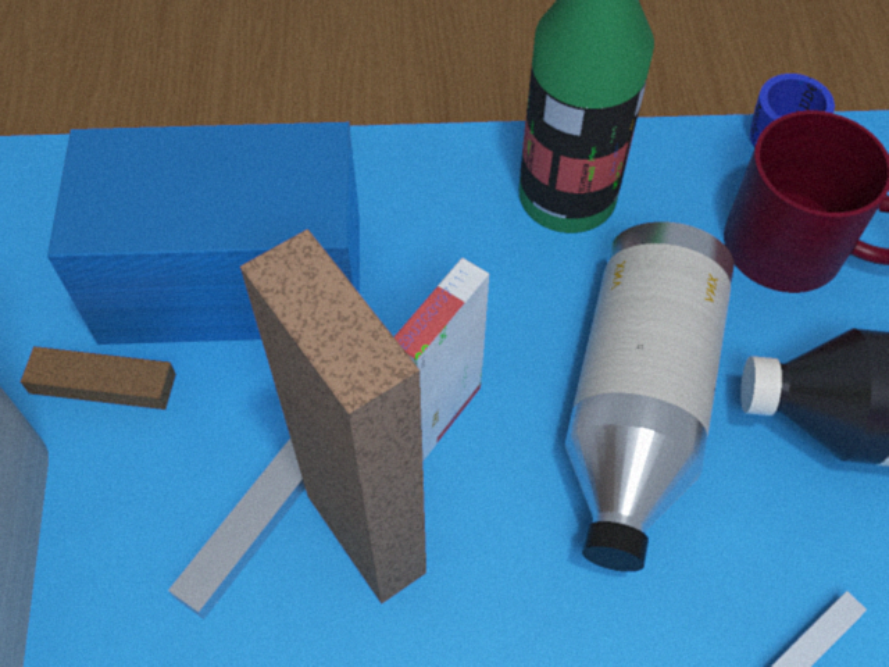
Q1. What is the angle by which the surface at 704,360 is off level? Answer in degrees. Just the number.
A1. 45

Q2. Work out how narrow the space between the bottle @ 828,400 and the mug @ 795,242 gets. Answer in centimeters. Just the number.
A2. 5.0

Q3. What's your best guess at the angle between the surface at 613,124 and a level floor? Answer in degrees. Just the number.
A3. 90

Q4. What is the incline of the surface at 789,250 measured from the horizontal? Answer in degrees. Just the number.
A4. 89

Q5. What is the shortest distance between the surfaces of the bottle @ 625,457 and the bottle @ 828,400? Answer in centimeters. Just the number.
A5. 1.4

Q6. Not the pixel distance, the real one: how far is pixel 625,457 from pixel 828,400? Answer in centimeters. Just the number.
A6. 11.1

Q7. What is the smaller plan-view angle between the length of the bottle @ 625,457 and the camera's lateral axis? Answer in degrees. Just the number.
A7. 75

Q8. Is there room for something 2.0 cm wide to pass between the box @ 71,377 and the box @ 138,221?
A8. No.

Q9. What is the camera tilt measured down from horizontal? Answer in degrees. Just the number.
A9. 60

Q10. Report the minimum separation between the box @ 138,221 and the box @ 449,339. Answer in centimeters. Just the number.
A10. 6.0

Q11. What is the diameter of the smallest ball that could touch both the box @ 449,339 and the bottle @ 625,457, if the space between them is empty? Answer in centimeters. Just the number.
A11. 5.2

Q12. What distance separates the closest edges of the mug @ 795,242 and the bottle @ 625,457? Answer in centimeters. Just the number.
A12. 2.8

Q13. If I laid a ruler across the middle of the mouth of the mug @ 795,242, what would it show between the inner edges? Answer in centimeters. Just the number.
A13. 6.9

